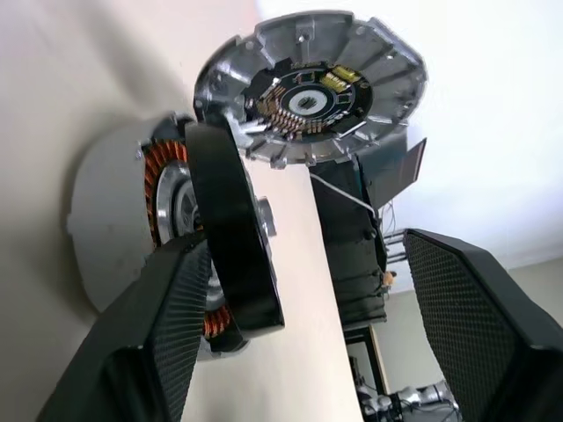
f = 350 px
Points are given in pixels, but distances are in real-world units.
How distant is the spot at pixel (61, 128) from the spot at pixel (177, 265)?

7.0 centimeters

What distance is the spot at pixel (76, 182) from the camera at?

10.4 centimeters

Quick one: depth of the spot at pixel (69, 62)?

12.2 centimeters

